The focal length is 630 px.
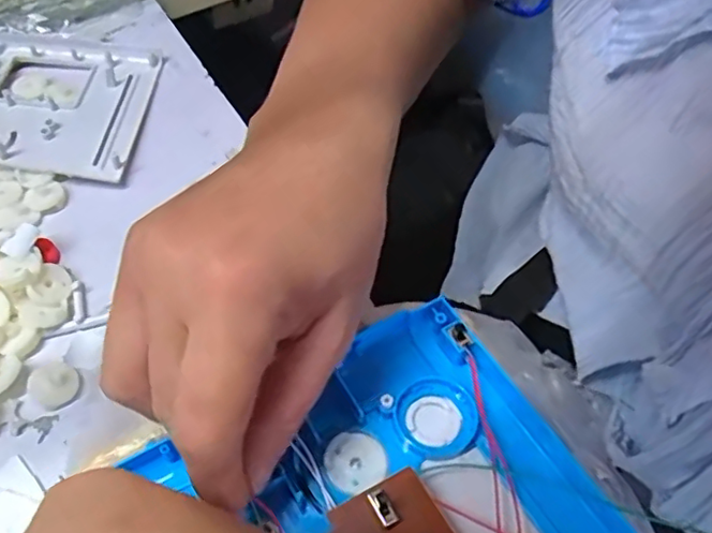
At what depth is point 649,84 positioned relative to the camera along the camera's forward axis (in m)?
0.22

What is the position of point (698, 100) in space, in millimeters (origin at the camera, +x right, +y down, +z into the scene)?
(99, -48, 205)

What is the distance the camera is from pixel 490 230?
0.40 meters

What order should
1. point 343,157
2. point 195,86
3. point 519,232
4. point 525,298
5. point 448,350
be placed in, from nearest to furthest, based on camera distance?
point 343,157 < point 448,350 < point 525,298 < point 519,232 < point 195,86

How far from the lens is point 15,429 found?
26.6 cm

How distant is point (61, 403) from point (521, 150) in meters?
0.32

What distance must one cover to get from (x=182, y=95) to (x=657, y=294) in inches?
12.07

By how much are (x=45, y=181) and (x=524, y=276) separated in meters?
0.27

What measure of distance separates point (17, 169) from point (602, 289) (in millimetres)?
314

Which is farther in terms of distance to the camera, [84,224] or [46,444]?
[84,224]

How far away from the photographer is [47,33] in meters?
0.43

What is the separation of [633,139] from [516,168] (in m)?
0.20

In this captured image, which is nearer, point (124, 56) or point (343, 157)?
point (343, 157)

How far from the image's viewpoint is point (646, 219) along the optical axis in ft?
0.73

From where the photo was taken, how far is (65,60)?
1.362ft

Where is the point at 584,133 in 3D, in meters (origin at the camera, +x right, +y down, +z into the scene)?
(0.080, -0.047, 0.242)

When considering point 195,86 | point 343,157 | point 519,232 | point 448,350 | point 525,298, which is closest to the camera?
point 343,157

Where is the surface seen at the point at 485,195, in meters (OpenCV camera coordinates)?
(0.080, -0.045, 0.425)

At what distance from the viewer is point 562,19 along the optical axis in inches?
9.82

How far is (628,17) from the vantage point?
227mm

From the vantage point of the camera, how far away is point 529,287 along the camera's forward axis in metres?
0.34

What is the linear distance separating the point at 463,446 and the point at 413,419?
2.1 cm

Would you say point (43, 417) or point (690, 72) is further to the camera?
point (43, 417)
